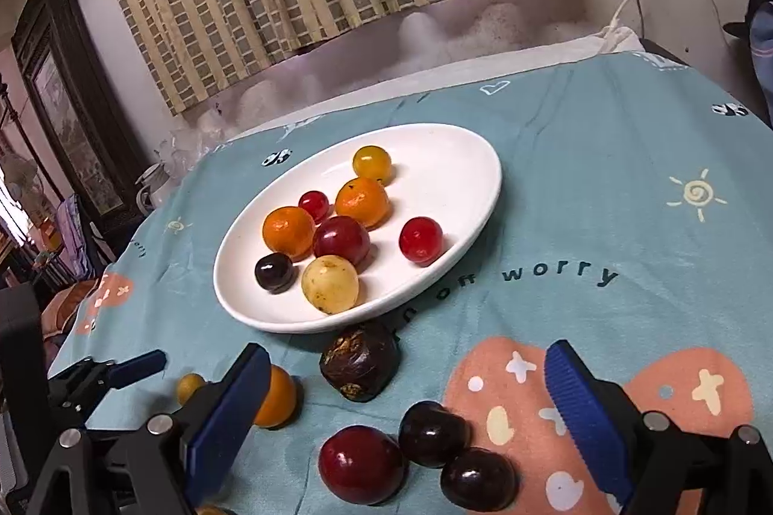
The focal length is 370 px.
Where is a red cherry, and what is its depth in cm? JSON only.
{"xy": [420, 239], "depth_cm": 23.7}
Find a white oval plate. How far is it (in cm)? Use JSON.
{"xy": [446, 176], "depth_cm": 31.9}
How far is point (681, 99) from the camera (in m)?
0.273
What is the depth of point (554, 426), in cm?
14.5
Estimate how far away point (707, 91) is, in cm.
29.0
